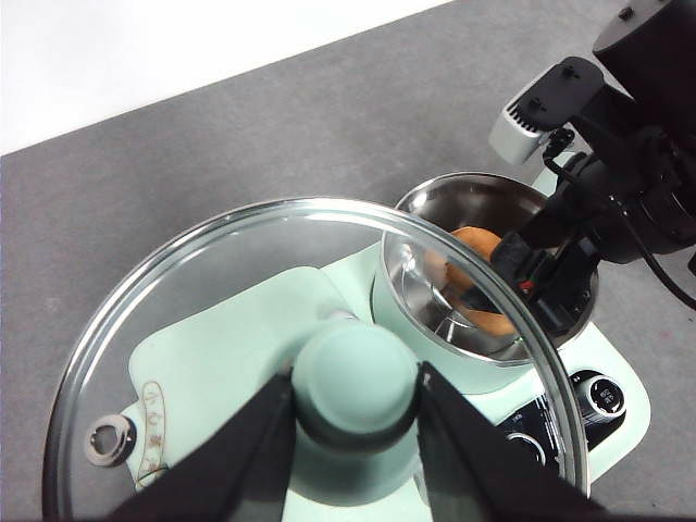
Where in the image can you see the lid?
(219, 305)

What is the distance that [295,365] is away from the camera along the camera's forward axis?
111 millimetres

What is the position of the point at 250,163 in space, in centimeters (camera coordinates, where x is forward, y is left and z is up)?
(55.5, 11.9, 11.0)

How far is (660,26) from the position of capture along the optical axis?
203mm

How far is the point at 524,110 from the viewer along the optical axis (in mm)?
259

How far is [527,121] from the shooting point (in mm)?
262

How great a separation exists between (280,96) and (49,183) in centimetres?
27.4

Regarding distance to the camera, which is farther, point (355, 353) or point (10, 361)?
point (10, 361)

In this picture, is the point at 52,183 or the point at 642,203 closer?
the point at 642,203

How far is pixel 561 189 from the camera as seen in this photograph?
0.307 meters

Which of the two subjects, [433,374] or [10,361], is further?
[10,361]

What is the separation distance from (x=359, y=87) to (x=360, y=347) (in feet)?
1.870

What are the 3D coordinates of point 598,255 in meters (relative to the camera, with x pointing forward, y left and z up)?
(0.313, -0.153, 0.004)

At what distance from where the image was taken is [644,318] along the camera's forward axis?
1.647 feet

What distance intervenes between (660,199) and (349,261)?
0.789 feet

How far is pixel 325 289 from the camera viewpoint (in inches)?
15.28

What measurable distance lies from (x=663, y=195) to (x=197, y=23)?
0.494 m

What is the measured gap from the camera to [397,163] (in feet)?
1.880
